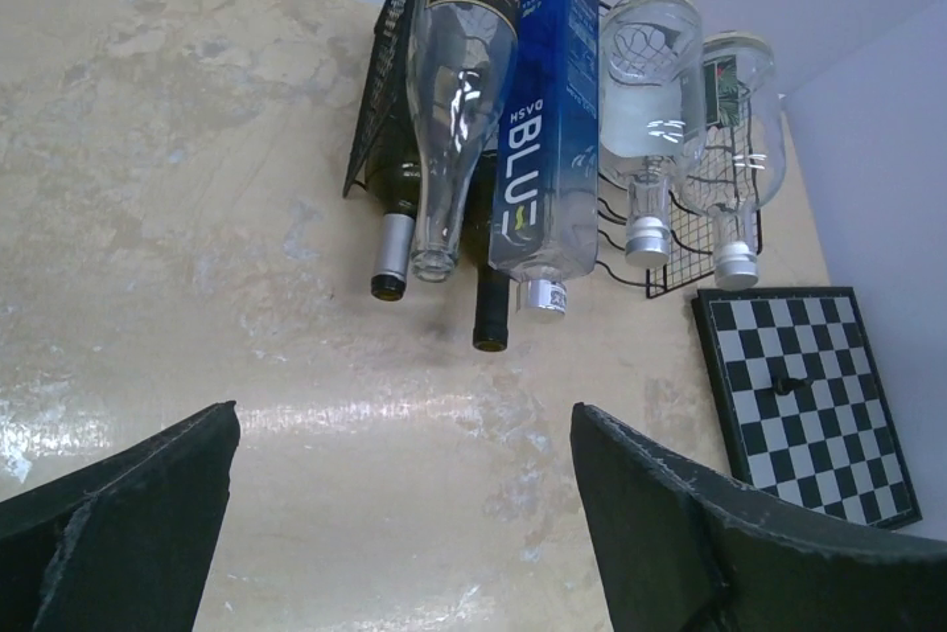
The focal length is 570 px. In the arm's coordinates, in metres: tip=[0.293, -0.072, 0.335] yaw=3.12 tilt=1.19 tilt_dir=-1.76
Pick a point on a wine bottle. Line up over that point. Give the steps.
Wine bottle: pixel (465, 27)
Spot straight below the gripper: (249, 469)
Gap right in the picture ≈ 0.094 m
Gap up in the picture ≈ 0.294 m
Picture right, in the arm's axes = (cos(yaw), sin(yaw)) = (cos(3.12), sin(3.12)) = (-1.000, 0.022)
Picture up, in the arm's axes = (-sin(yaw), cos(yaw)) = (-0.022, -1.000)
Move = gap right · picture right + gap up · picture up = 0.094 · (-1.000, 0.022) + 0.294 · (-0.022, -1.000) = (-0.100, -0.292) m
New position = tip + move = (0.293, -0.072) + (-0.100, -0.292) = (0.193, -0.364) m
Length of the move = √((-0.100)² + (-0.292)²) = 0.309 m
Already lined up (within 0.02 m)? 0.309 ≥ 0.02, so no
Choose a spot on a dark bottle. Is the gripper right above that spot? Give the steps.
Dark bottle: pixel (497, 302)
Spot straight below the gripper: (249, 469)
Gap right in the picture ≈ 0.181 m
Gap up in the picture ≈ 0.140 m
Picture right, in the arm's axes = (cos(yaw), sin(yaw)) = (cos(3.12), sin(3.12)) = (-1.000, 0.022)
Picture up, in the arm's axes = (-sin(yaw), cos(yaw)) = (-0.022, -1.000)
Move = gap right · picture right + gap up · picture up = 0.181 · (-1.000, 0.022) + 0.140 · (-0.022, -1.000) = (-0.184, -0.136) m
New position = tip + move = (0.293, -0.072) + (-0.184, -0.136) = (0.109, -0.208) m
Length of the move = √((-0.184)² + (-0.136)²) = 0.229 m
Lined up (within 0.02 m)? 0.229 ≥ 0.02, so no
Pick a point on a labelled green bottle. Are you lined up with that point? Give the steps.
Labelled green bottle: pixel (391, 172)
Spot straight below the gripper: (249, 469)
Gap right in the picture ≈ 0.081 m
Gap up in the picture ≈ 0.237 m
Picture right, in the arm's axes = (cos(yaw), sin(yaw)) = (cos(3.12), sin(3.12)) = (-1.000, 0.022)
Picture up, in the arm's axes = (-sin(yaw), cos(yaw)) = (-0.022, -1.000)
Move = gap right · picture right + gap up · picture up = 0.081 · (-1.000, 0.022) + 0.237 · (-0.022, -1.000) = (-0.086, -0.235) m
New position = tip + move = (0.293, -0.072) + (-0.086, -0.235) = (0.207, -0.307) m
Length of the move = √((-0.086)² + (-0.235)²) = 0.250 m
Lined up (within 0.02 m)? 0.250 ≥ 0.02, so no
